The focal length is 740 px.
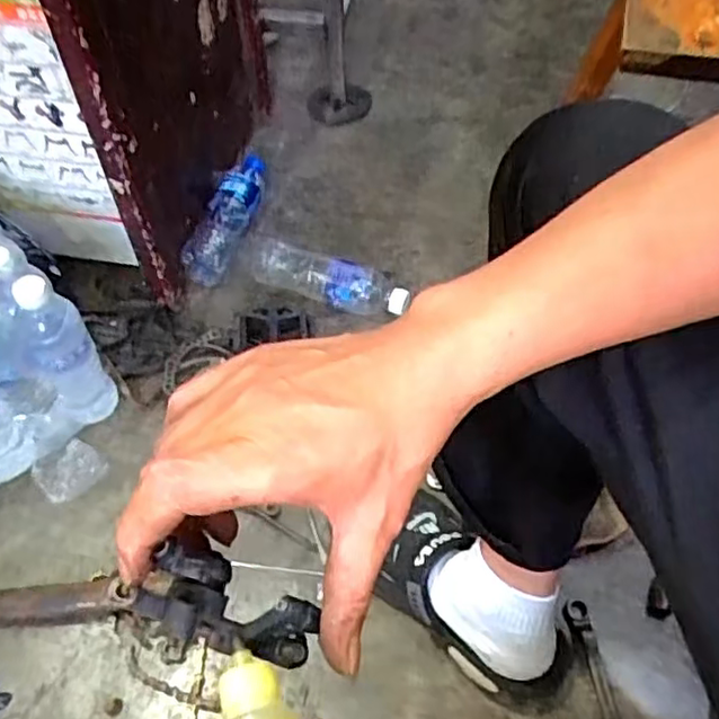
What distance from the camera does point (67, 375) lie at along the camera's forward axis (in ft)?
2.659

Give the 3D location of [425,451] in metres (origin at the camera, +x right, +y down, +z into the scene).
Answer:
(0.027, 0.038, 0.301)

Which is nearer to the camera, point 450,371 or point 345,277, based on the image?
point 450,371

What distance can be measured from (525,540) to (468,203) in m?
0.629

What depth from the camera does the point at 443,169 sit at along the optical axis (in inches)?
43.83

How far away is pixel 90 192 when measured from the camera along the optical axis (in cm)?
90.9

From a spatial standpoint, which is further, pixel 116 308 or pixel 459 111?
pixel 459 111

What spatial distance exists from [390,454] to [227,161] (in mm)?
888

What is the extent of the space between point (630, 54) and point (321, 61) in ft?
2.270

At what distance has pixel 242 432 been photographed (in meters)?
0.279

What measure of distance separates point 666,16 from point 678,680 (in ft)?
2.005

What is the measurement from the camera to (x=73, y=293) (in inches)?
37.56

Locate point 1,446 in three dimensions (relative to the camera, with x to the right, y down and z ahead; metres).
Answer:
(-0.401, 0.098, 0.820)

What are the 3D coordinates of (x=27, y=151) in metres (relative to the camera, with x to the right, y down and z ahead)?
(-0.392, -0.246, 0.871)

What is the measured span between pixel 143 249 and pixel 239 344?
0.167 metres

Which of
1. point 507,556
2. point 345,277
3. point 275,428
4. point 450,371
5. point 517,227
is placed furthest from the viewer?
point 345,277

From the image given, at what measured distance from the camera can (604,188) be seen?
1.110ft

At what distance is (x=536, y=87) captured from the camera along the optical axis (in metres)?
1.177

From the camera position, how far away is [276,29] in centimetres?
112.0

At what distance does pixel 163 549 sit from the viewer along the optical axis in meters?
0.276

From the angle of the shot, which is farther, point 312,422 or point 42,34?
point 42,34

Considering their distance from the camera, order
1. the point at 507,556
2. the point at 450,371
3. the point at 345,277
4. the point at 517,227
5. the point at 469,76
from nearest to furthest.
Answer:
1. the point at 450,371
2. the point at 517,227
3. the point at 507,556
4. the point at 345,277
5. the point at 469,76

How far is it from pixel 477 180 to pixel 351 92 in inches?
11.91
